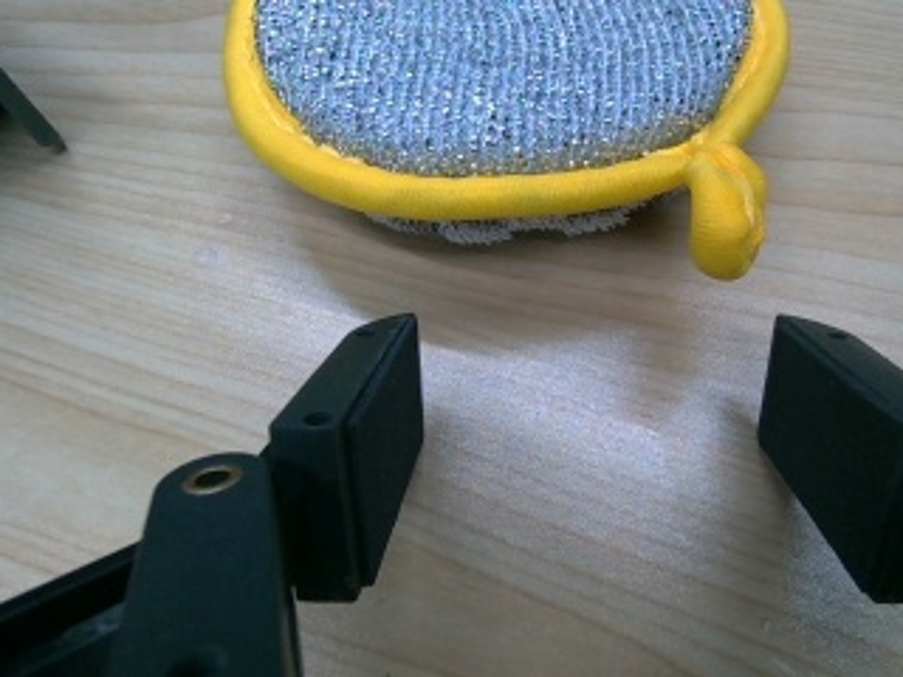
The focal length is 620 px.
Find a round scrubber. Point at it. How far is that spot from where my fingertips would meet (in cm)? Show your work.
Where the fingertips would meet: pixel (592, 373), depth ≈ 11.2 cm
Round scrubber: pixel (481, 119), depth ≈ 10.5 cm
Ahead = object depth − fingertip depth = 10.5 − 11.2 = -0.7 cm
Right of the fingertips ≈ -1.9 cm
Down from the fingertips ≈ -4.4 cm
Straight-line distance = √(ahead² + right² + down²) = √((-0.7)² + (-1.9)² + (-4.4)²) = 4.8 cm
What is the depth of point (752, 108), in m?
0.113
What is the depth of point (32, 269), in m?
0.126
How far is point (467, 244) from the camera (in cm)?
12.9
